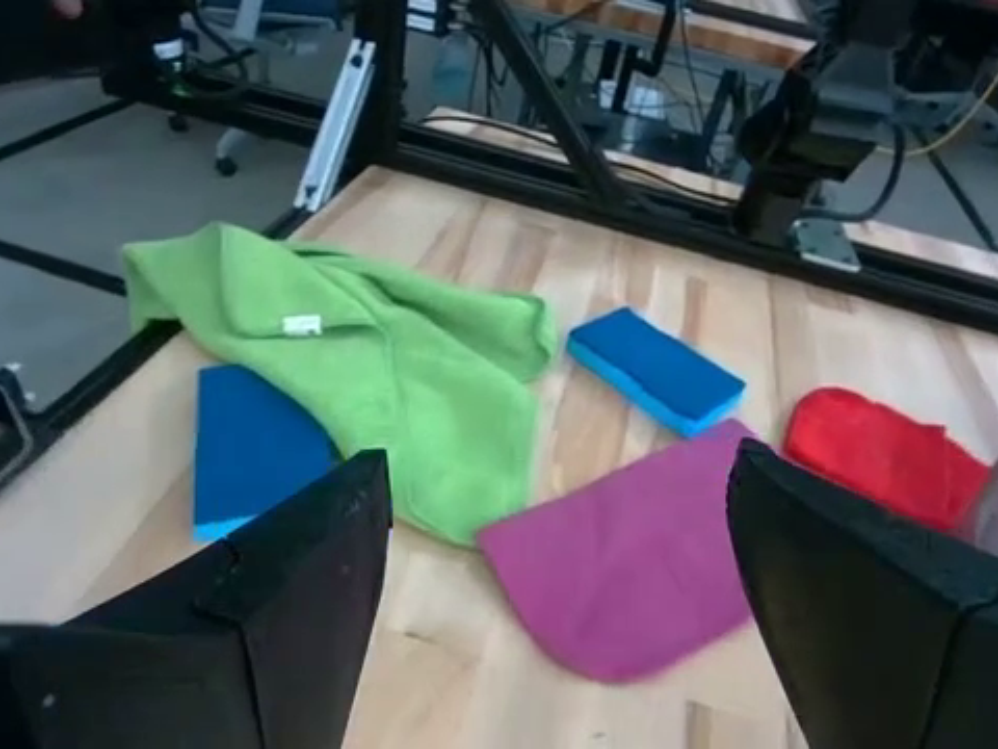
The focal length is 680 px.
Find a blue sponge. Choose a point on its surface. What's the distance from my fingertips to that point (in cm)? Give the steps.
Where the fingertips would meet: at (571, 485), depth ~ 10.9 cm
Blue sponge: at (678, 385), depth ~ 42.6 cm
Forward = object depth - fingertip depth = 42.6 - 10.9 = 31.7 cm
Right of the fingertips ~ 9.8 cm
Down from the fingertips ~ -0.8 cm
Total distance = sqrt(forward**2 + right**2 + down**2) = sqrt(31.7**2 + 9.8**2 + (-0.8)**2) = 33.2 cm
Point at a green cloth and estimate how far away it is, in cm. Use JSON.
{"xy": [414, 371], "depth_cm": 39.7}
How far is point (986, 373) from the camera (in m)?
0.526
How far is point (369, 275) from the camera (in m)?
0.425
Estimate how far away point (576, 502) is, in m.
0.353
